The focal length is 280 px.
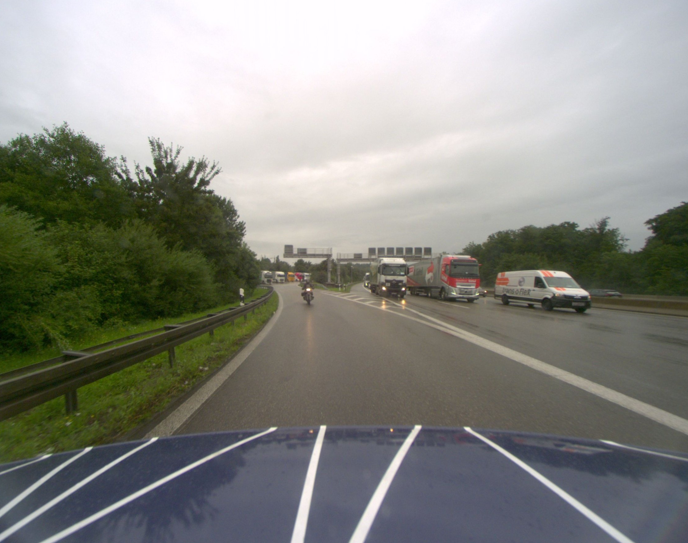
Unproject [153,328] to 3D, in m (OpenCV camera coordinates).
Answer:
(-7.13, 2.14, 9.88)

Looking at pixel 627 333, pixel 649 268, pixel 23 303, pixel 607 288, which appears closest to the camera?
pixel 23 303

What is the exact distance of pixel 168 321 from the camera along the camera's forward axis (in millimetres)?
12215

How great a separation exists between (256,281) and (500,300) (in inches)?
1172

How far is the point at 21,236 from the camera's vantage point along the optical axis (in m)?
5.69

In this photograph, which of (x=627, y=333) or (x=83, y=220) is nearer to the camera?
(x=627, y=333)

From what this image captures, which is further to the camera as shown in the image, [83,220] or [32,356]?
[83,220]

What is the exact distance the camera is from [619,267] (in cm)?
7737

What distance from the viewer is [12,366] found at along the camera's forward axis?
5.60m

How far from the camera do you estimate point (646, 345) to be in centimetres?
777

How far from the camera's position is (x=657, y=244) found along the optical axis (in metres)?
75.6

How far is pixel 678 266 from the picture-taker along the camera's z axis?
6678 centimetres

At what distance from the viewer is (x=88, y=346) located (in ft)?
23.6

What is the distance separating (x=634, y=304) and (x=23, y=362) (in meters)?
30.2

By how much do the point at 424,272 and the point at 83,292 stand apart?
91.2 feet

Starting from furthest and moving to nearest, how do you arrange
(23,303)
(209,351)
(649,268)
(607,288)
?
(607,288) → (649,268) → (23,303) → (209,351)

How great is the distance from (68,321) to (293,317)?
804cm

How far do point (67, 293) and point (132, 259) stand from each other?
2755 millimetres

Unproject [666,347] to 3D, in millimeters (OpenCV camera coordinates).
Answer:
(8045, 1939, 7578)

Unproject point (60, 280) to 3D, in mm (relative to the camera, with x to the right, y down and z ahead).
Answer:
(-9418, 303, 8608)

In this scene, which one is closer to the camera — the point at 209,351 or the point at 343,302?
the point at 209,351

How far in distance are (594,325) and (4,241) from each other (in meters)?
18.6

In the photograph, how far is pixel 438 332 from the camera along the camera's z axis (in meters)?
9.08
